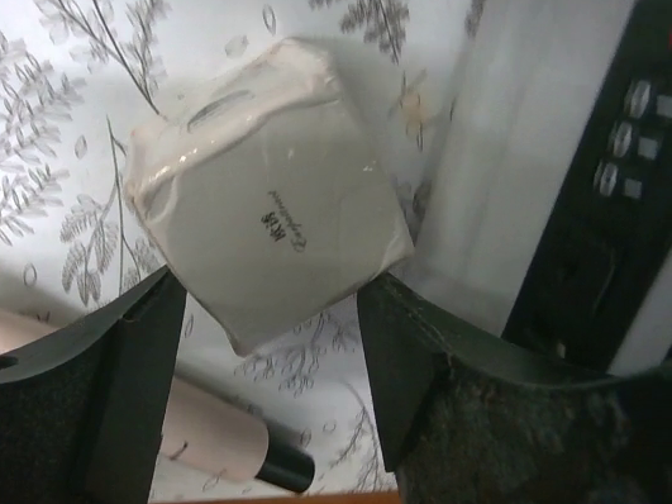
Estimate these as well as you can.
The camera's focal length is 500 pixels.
Scanning upward from the bottom edge of the image, which of the white wrapped square packet at (x=267, y=207) or the black cap at (x=287, y=466) do you hit last?
Answer:
the white wrapped square packet
Suppose the black cap at (x=287, y=466) were placed in the white wrapped square packet at (x=267, y=207)'s spot. Would it appear smaller in the camera image than it does now?
Answer:
no
Suppose the image is a map with north at the top. Is the white wrapped square packet at (x=267, y=207) north of the black cap at (x=287, y=466)?
Answer:
yes
